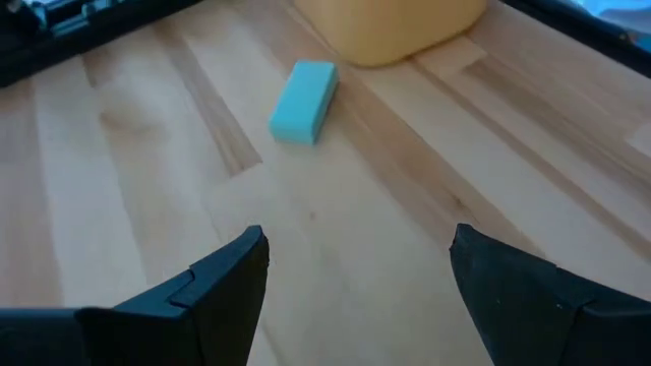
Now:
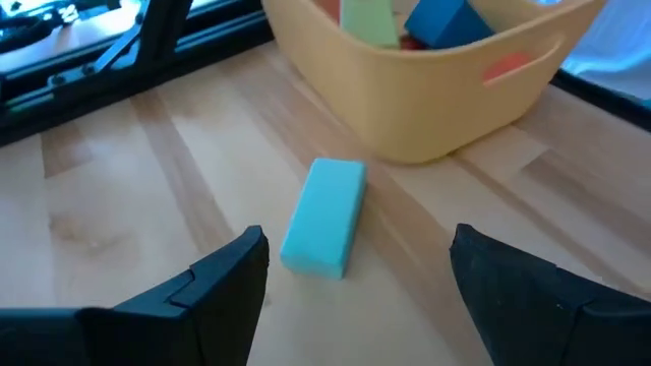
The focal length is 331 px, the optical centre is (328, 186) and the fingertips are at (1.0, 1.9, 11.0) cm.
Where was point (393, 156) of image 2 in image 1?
[358, 58]
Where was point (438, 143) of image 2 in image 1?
[396, 47]
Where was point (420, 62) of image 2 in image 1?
out of view
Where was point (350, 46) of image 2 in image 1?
out of view
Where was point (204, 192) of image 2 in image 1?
[214, 94]
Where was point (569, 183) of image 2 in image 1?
[497, 79]
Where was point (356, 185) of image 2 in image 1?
[325, 78]
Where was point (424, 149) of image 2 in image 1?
[385, 52]
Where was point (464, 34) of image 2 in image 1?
out of view
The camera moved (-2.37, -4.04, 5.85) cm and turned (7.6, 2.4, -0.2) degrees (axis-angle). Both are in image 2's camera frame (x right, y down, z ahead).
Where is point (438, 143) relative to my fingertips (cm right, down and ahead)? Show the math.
Match in image 1: (396, 47)
Lens distortion: small
Without the rotation = (396, 47) rotated by (-7.6, -2.4, 0.2) degrees = (379, 97)
Shift in x = 379 − 438 = -59 px
Pixels from centre = 379 − 328 = 51 px
Depth = (focal length × move right − pixels from centre × move ahead) / shift = (331 × (-2.37) − 51 × 5.85) / (-59) = (-784.47 − 298.35) / (-59) = -1082.82 / (-59) = 18.4 cm
Right of the camera = (x − centre x) × depth / focal length = (438 − 328) × 18.4 / 331 = 6.1 cm
Down from the camera = (y − centre y) × depth / focal length = (143 − 186) × 18.4 / 331 = -2.4 cm
Offset = (right, down, depth) − fingertips = (6.1, -2.4, 18.4) − (1.0, 1.9, 11.0) = (5.1, -4.3, 7.4) cm
Would the fingertips close on that exact spot? no
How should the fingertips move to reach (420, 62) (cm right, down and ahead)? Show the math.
Match in image 1: out of view, so can't triangulate
Depth ≈ 13.0 cm
Right of the camera = (x − centre x) × depth / focal length = (420 − 328) × 13.0 / 331 = 3.6 cm
Down from the camera = (y − centre y) × depth / focal length = (62 − 186) × 13.0 / 331 = -4.9 cm
Offset = (right, down, depth) − fingertips = (3.6, -4.9, 13.0) − (1.0, 1.9, 11.0) = (2.6, -6.8, 2.0) cm
Would the fingertips close on that exact spot? no
